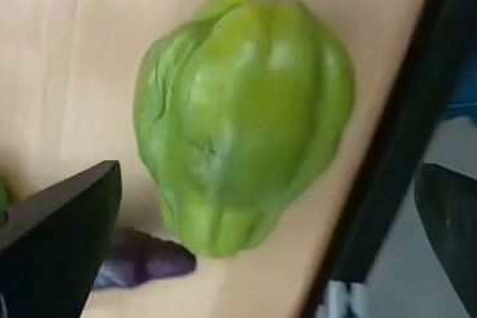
Where do I need to move, side to side and up and down, to be pointing at the green vegetable at (243, 104)?
0.3 cm left, then 1.6 cm up.
How much more must the gripper move forward for its fingers to be level with the green vegetable at (243, 104)?
1.8 cm.
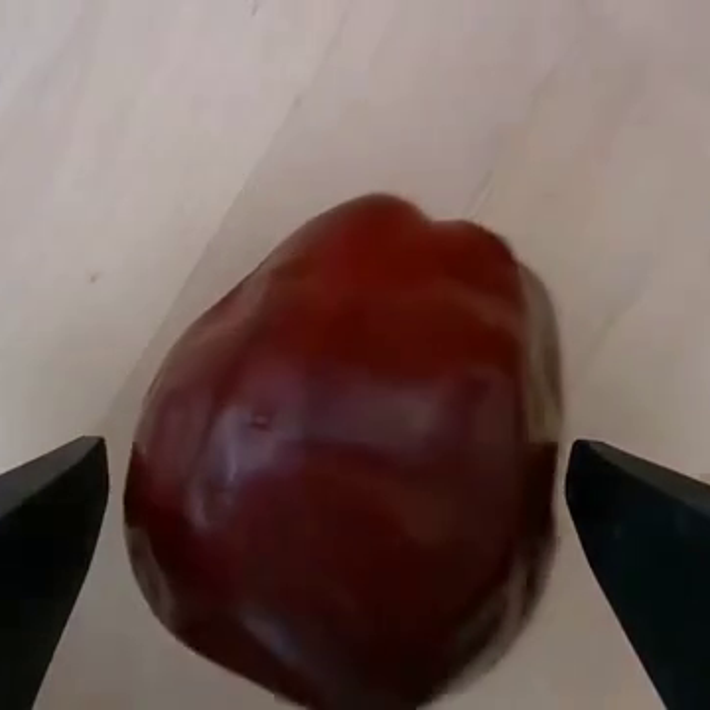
Where do I need to move, side to side and up and down, to be pointing at the dark red fruit?
0.3 cm left, then 1.0 cm down.
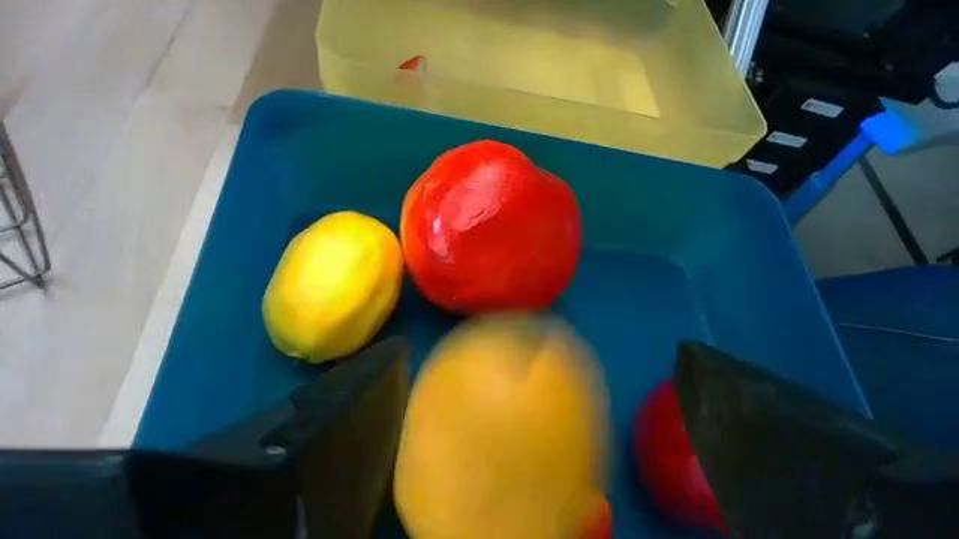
Where do I need to move, side to side and up and down, to be pointing at the red tomato at (490, 223)?
0.8 cm left, then 0.8 cm up.
